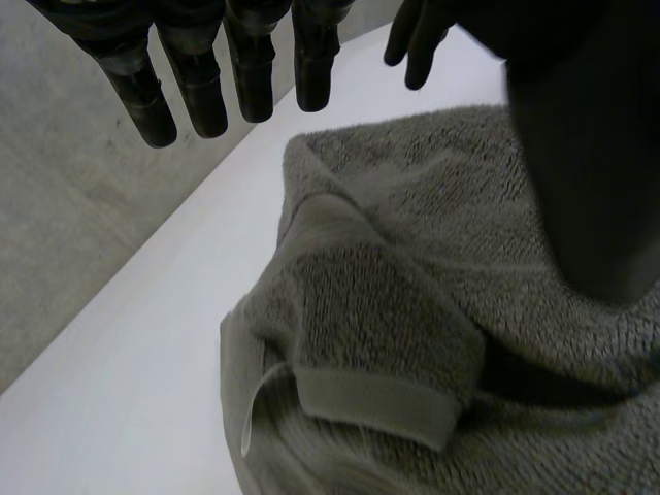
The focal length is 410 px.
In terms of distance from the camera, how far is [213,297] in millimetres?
428

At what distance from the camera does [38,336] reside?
0.61m

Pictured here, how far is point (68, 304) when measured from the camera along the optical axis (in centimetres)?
63.2

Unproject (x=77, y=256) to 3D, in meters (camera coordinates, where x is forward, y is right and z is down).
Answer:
(0.638, -0.402, 0.008)

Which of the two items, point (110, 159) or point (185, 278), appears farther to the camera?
point (110, 159)

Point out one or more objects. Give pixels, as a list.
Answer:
- towel [413, 341]

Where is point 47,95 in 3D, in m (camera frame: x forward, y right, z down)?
(0.602, -0.425, -0.234)

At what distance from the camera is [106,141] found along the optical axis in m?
0.66

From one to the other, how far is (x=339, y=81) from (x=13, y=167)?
1.756 feet

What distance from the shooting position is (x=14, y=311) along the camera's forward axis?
58.7 centimetres

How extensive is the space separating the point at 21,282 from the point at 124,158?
24.6 cm

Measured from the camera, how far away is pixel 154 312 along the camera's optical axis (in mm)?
487

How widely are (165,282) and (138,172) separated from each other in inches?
10.52

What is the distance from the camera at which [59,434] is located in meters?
0.42

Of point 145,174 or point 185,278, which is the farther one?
point 145,174

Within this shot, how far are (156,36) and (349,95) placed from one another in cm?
35.9

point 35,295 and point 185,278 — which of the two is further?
point 35,295

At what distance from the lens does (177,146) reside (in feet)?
2.43
